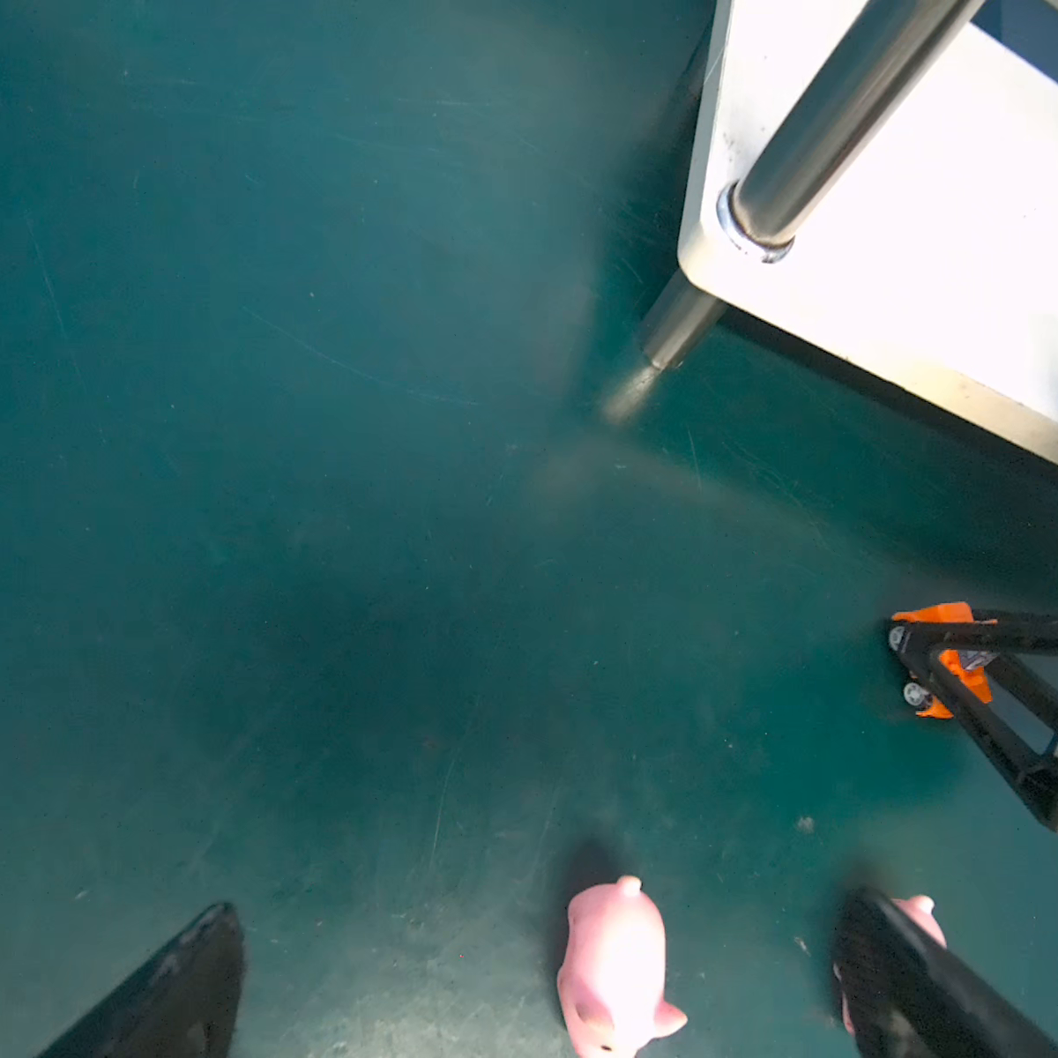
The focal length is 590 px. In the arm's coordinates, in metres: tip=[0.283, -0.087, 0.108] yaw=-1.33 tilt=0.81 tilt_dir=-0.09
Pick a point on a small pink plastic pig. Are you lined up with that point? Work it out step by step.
Small pink plastic pig: pixel (615, 1008)
Going straight down, the gripper lands at: (427, 851)
Error right in the image ≈ 0.050 m
Error up in the image ≈ -0.038 m
Image right, in the arm's axes = (cos(yaw), sin(yaw)) = (cos(-1.33), sin(-1.33)) = (0.238, -0.971)
Image up, in the arm's axes = (-sin(yaw), cos(yaw)) = (0.971, 0.238)
Move = error right × image right + error up × image up = 0.050 × (0.238, -0.971) + (-0.038) × (0.971, 0.238) = (-0.025, -0.058) m
New position = tip + move = (0.283, -0.087) + (-0.025, -0.058) = (0.258, -0.145) m
Length of the move = √((-0.025)² + (-0.058)²) = 0.063 m
Lined up (within 0.02 m)? 0.063 ≥ 0.02, so no
